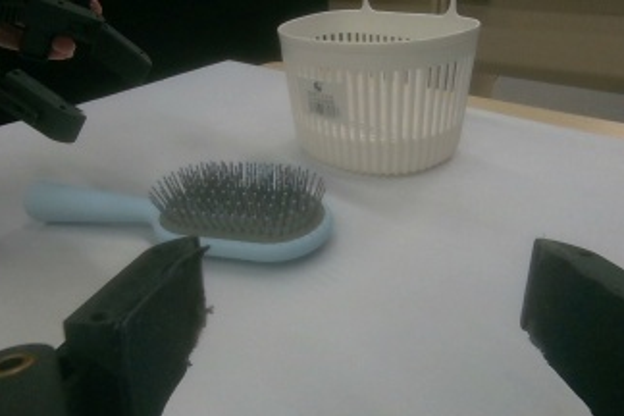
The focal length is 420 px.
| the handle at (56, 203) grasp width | 2.3 centimeters |
